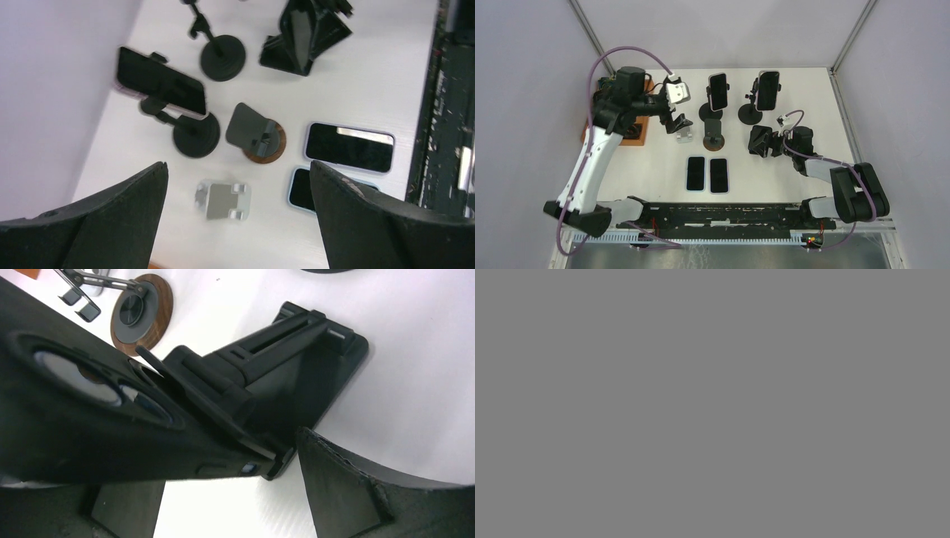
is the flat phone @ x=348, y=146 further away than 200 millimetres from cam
yep
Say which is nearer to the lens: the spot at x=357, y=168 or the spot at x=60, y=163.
the spot at x=357, y=168
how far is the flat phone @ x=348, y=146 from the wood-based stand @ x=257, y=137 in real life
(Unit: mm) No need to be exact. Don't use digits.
one hundred sixty-nine millimetres
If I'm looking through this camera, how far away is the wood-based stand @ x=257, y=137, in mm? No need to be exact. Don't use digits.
four hundred twenty-four millimetres
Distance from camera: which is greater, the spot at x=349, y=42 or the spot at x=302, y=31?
the spot at x=349, y=42
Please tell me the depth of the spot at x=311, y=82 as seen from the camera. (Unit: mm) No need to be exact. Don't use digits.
four hundred ninety-two millimetres
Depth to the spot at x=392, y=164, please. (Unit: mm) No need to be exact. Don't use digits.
four hundred thirteen millimetres
